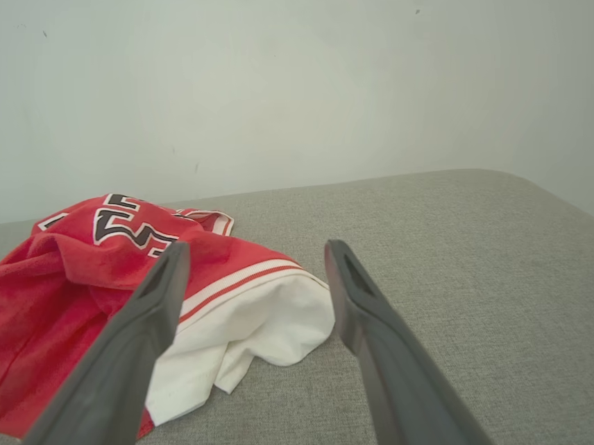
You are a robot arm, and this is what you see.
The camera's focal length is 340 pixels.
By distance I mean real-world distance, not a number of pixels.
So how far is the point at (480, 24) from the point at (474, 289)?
47 centimetres

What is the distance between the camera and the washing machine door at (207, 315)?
washing machine door not visible

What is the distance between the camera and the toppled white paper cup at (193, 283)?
not in the image

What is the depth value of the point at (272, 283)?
20 centimetres

